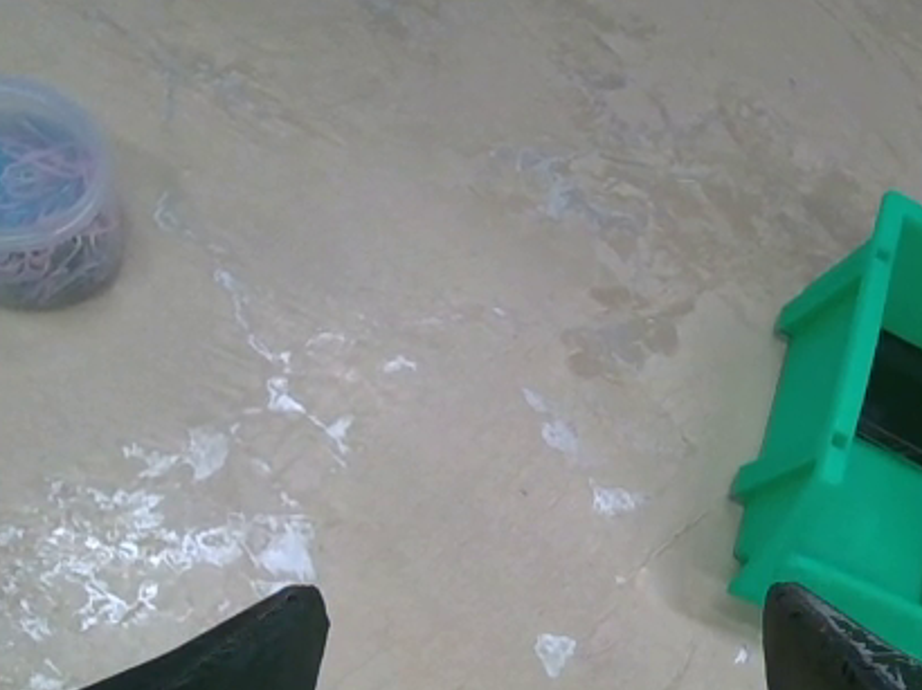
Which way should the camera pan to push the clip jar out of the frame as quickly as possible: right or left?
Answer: right
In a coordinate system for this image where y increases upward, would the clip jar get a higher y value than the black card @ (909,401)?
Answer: yes
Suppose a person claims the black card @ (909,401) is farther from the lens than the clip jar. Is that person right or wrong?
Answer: right
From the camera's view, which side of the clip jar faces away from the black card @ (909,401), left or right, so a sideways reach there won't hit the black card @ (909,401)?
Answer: left
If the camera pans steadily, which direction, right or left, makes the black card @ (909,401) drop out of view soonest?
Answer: left
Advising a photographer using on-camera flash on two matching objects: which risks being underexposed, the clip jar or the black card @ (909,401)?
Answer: the black card
